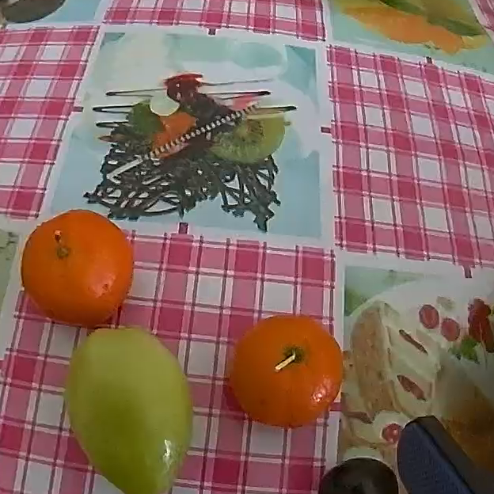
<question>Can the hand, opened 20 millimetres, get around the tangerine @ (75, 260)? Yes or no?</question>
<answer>No.</answer>
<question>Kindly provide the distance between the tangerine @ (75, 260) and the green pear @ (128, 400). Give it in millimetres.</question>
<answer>48 millimetres.</answer>
